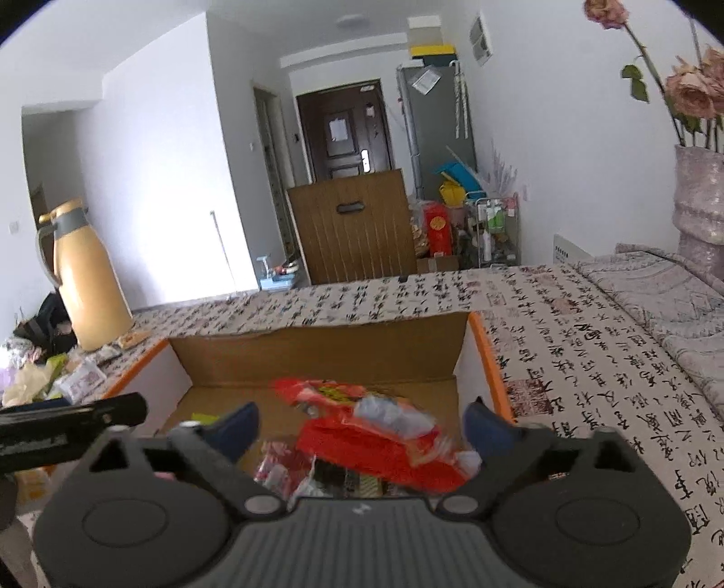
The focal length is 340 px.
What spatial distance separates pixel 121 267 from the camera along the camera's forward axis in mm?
2830

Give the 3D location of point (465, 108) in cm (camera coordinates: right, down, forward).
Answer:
(86.2, -184.2, 231.4)

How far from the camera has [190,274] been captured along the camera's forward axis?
279.8 centimetres

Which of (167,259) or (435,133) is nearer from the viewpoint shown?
(435,133)

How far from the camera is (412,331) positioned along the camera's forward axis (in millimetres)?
289

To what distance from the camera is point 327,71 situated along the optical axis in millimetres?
3553

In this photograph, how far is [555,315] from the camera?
0.376 meters

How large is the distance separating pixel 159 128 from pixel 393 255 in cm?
260.0

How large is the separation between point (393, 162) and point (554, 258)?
3.491 meters

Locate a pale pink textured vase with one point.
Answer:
[700, 203]

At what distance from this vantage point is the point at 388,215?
1.073 meters

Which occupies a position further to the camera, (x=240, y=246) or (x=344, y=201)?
(x=240, y=246)

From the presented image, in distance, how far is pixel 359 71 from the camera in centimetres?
353.6

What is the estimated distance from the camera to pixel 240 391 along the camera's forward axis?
0.340m

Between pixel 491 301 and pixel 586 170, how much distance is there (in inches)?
34.75

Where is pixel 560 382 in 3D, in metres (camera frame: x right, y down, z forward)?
(0.182, 0.052, 0.270)

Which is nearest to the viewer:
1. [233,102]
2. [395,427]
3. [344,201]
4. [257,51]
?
[395,427]

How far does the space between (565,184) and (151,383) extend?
4.639 ft
